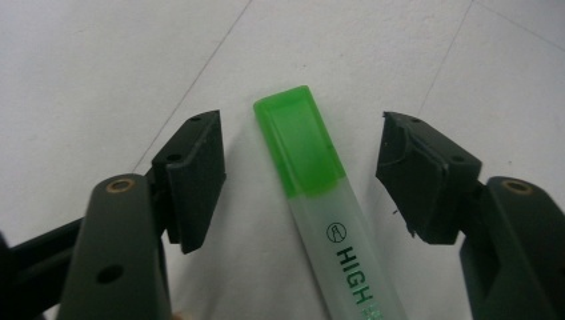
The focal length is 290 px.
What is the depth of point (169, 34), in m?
0.126
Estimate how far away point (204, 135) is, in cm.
8.6
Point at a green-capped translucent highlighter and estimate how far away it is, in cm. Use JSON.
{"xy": [357, 290], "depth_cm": 10.0}
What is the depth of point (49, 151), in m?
0.113
